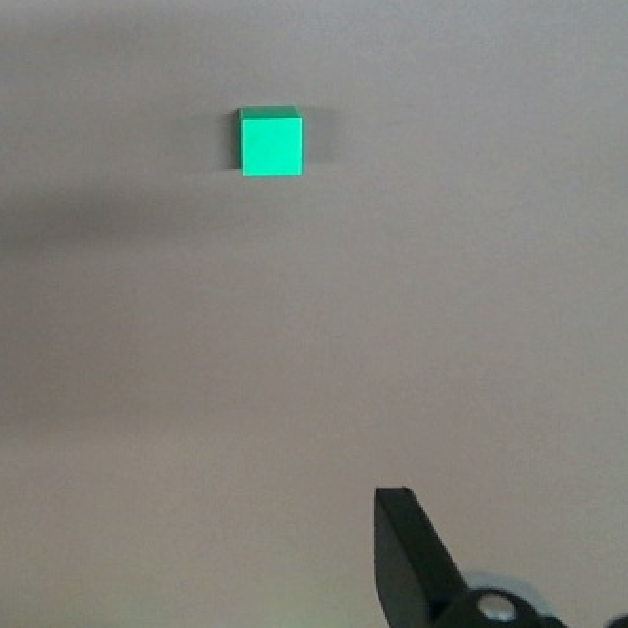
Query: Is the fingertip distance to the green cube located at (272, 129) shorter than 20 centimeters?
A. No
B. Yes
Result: A
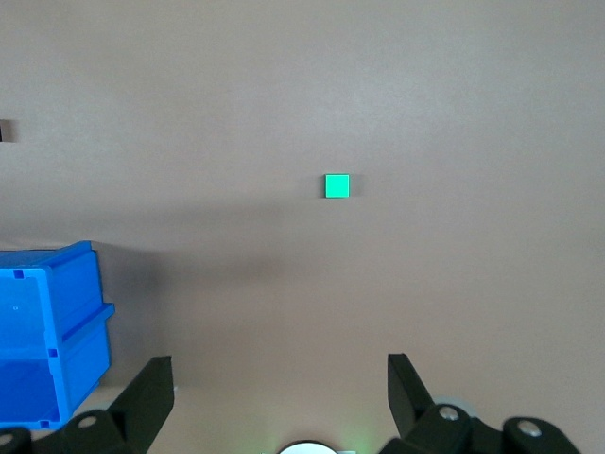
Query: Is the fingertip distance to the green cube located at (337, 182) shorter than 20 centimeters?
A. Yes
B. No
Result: B
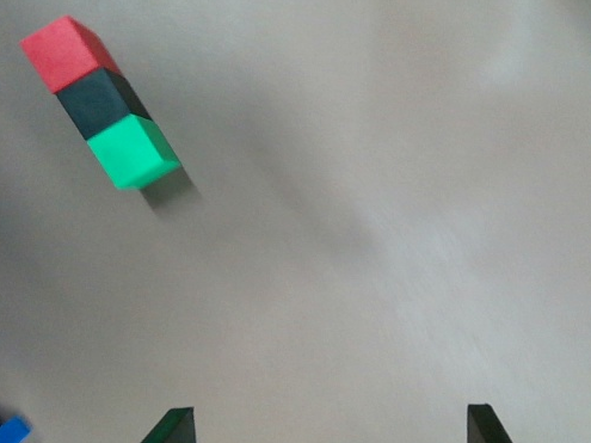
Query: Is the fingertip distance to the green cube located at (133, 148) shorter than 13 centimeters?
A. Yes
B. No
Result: B
